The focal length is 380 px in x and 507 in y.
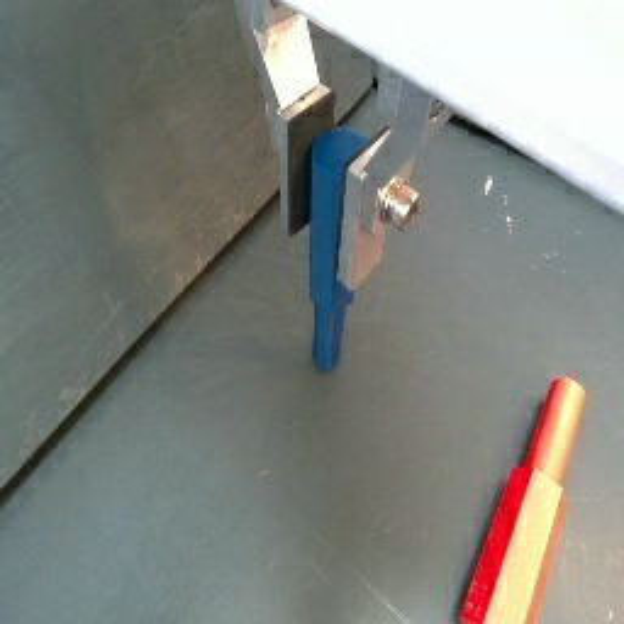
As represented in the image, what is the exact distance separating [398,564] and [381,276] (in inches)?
4.85

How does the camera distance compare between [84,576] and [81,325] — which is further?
[81,325]

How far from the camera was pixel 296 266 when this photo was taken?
0.794ft

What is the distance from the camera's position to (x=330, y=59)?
0.295m

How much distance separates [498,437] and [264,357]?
0.404ft

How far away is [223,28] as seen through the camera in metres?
0.245

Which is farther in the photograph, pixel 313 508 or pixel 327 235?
pixel 313 508

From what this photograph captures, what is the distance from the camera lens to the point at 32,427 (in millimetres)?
177

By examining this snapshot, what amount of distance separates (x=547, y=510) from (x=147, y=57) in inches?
10.21

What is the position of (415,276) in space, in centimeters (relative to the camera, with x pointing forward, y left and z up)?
(23.6, -6.8, 1.8)

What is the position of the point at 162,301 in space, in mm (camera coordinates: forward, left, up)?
(215, 81, 6)

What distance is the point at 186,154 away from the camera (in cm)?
22.8

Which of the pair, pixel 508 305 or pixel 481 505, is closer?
pixel 481 505

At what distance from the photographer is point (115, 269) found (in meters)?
0.202

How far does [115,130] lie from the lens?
0.205 meters

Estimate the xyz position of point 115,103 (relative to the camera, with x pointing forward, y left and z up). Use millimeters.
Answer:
(205, 102, 86)

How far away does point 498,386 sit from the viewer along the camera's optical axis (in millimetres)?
199

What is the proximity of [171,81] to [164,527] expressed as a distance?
18.4cm

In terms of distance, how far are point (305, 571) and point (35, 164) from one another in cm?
19.0

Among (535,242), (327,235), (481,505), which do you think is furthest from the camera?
(535,242)

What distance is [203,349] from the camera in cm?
21.4

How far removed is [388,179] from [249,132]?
0.532ft

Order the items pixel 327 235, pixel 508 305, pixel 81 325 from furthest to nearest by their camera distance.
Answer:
pixel 508 305, pixel 81 325, pixel 327 235
